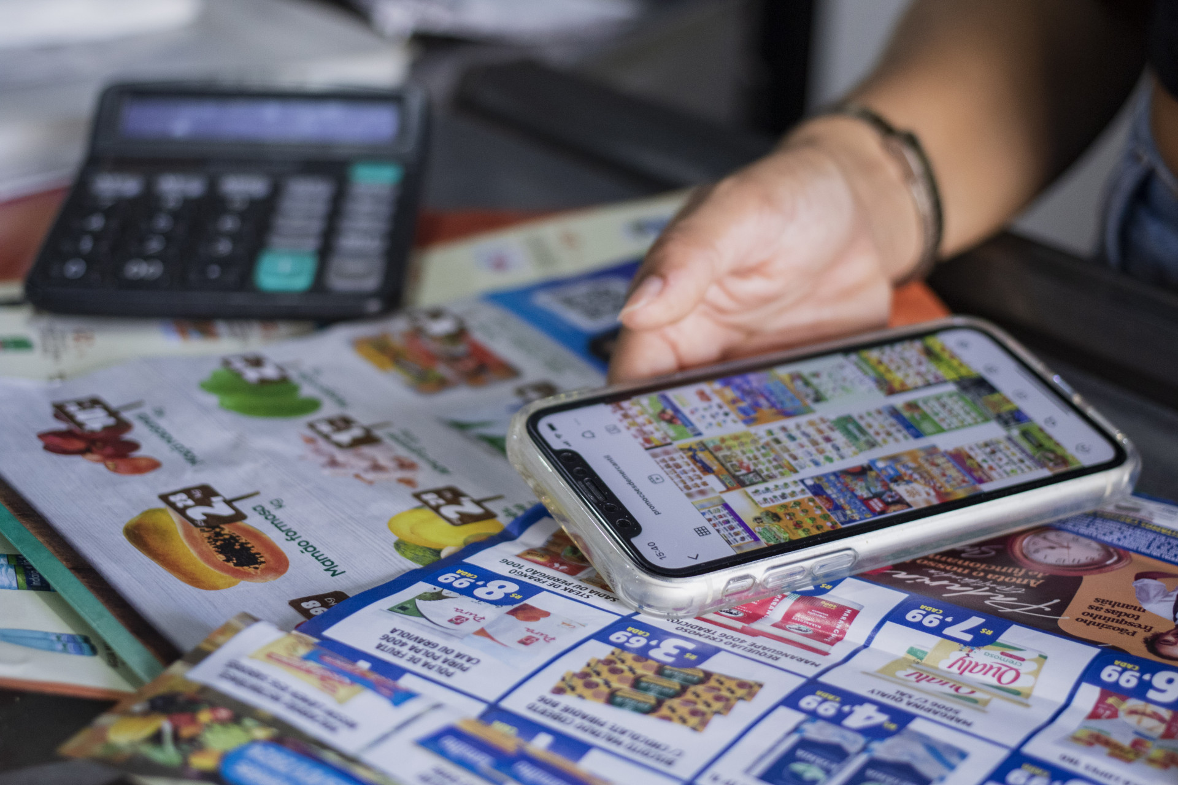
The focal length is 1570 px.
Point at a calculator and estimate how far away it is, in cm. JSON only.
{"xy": [238, 203], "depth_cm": 49.0}
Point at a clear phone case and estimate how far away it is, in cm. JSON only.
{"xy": [813, 557], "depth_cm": 34.9}
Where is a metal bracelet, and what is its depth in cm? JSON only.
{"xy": [912, 176], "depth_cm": 49.5}
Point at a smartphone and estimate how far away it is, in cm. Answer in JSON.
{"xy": [814, 463], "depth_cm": 37.7}
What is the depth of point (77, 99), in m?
0.575
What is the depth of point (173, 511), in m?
0.367
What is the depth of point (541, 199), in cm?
56.2
